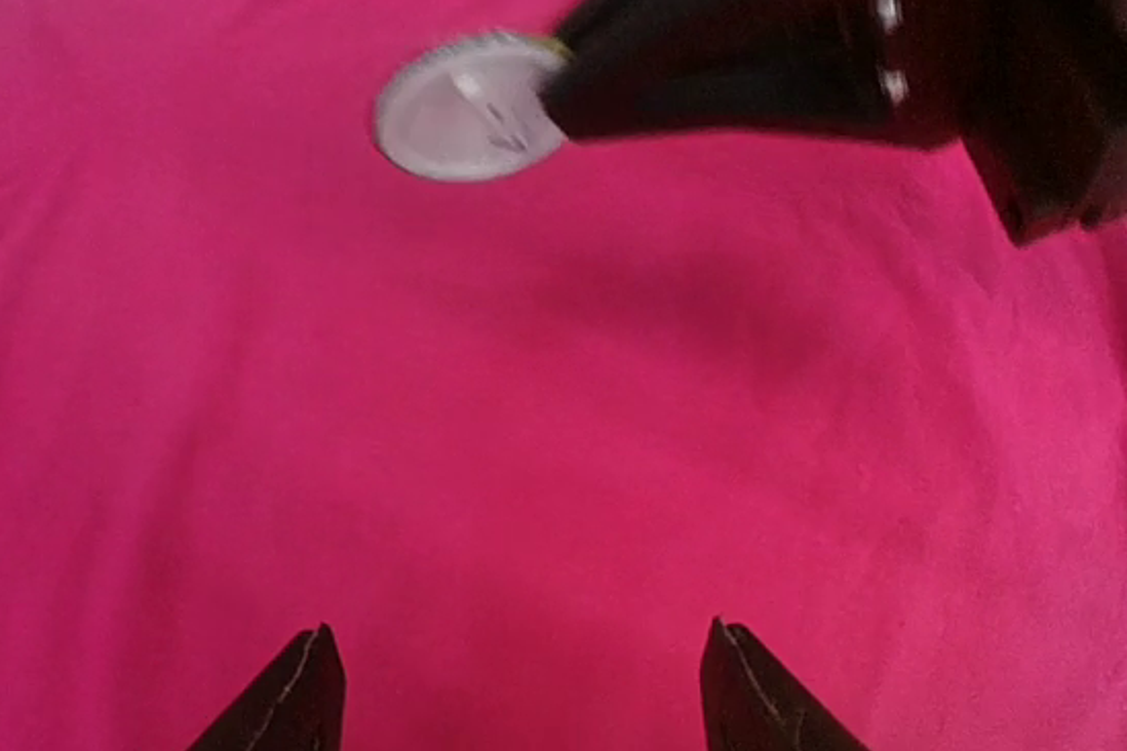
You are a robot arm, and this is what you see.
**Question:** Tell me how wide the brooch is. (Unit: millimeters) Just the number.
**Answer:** 31

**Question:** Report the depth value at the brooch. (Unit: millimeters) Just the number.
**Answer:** 121

